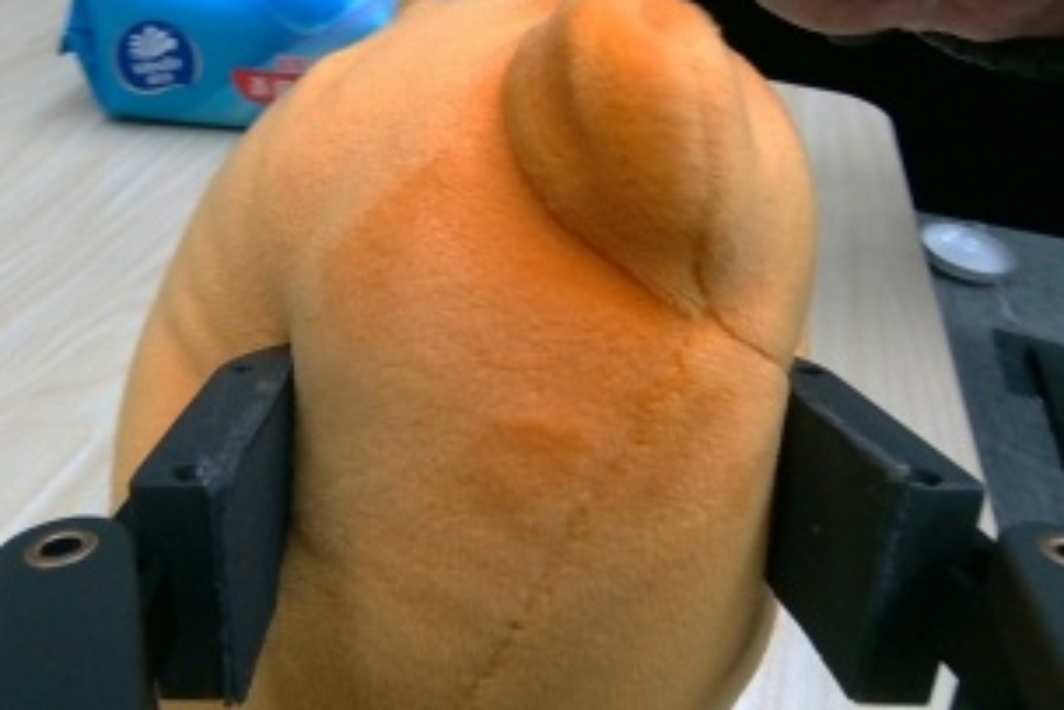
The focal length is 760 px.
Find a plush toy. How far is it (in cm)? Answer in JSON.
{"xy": [502, 218], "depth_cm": 7.5}
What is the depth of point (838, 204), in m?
0.314
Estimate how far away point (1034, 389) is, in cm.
122.0
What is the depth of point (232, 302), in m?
0.094
